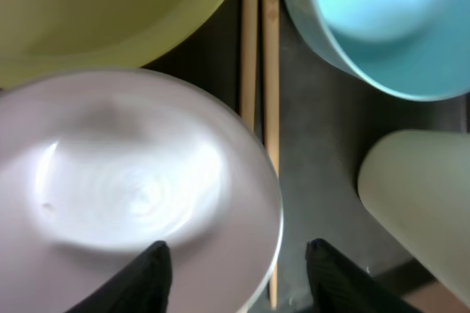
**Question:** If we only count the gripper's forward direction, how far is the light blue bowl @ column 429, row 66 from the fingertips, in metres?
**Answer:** About 0.065 m, forward only.

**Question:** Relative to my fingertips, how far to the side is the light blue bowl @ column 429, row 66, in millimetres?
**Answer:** I'd say 90 mm right.

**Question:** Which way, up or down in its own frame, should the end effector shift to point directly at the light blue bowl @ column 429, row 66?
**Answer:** The gripper should go up.

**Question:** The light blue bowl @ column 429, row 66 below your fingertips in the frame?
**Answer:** No.

